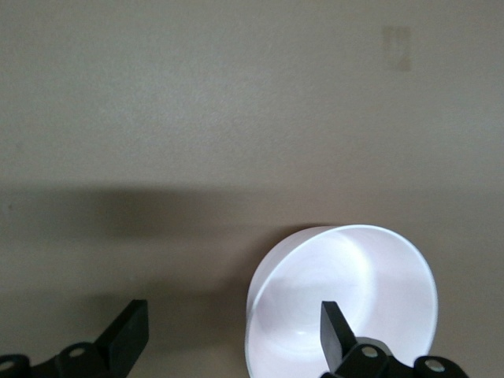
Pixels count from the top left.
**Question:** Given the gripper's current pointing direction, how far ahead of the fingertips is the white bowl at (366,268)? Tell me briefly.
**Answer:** I'd say 4.5 cm.

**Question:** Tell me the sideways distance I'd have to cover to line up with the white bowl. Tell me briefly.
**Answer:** Around 8.7 cm right.

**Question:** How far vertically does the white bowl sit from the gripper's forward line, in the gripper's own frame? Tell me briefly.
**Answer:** Jog 0.6 cm up.

